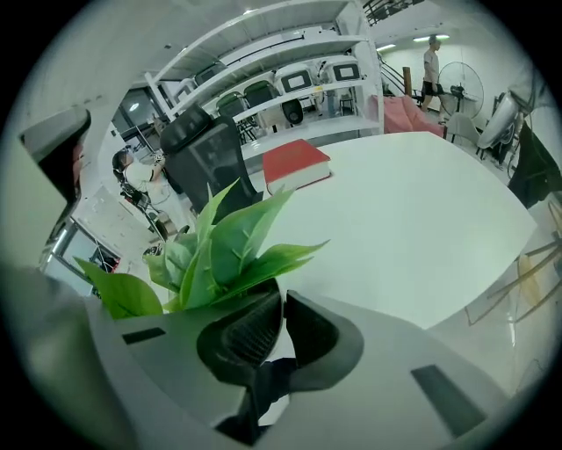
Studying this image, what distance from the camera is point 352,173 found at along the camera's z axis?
0.310 metres

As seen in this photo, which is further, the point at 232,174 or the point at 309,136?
the point at 309,136

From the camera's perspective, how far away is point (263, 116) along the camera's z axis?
217.6 centimetres

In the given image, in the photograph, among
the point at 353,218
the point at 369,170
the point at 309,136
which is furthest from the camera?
the point at 309,136

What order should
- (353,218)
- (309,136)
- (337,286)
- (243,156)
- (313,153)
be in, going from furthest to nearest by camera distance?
(243,156) → (309,136) → (313,153) → (353,218) → (337,286)

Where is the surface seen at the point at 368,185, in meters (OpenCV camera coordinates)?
(0.197, -0.094, 0.265)

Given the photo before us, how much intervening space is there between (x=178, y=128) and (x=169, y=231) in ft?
8.288

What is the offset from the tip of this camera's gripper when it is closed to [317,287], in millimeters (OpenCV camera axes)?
(57, 35, 71)

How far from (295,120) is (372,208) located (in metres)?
2.350

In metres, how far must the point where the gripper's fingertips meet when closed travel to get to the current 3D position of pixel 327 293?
0.101

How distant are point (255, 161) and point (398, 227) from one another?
2130mm

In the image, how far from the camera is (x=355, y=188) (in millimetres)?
274

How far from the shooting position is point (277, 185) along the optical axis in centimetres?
32.2

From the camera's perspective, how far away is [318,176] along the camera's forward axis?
0.320 meters

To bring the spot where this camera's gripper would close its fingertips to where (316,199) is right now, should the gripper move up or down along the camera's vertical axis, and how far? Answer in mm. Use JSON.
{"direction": "up", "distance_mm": 114}

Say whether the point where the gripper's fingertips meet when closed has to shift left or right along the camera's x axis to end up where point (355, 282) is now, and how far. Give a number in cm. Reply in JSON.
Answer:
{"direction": "right", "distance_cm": 10.8}

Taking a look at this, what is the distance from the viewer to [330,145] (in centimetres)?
46.7

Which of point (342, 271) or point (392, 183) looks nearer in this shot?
point (342, 271)

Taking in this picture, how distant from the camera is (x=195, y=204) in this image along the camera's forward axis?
30.71 inches

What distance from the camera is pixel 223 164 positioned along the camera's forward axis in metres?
0.649

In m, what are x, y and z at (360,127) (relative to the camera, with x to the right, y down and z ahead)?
(0.766, -0.971, 1.006)

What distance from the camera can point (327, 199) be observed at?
0.279 m

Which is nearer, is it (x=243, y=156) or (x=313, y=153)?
(x=313, y=153)

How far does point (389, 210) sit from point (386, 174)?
0.428 feet

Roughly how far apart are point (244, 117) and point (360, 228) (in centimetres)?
134.8

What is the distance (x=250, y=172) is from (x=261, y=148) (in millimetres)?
823

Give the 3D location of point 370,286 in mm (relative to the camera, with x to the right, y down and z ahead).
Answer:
(119, 81, 152)
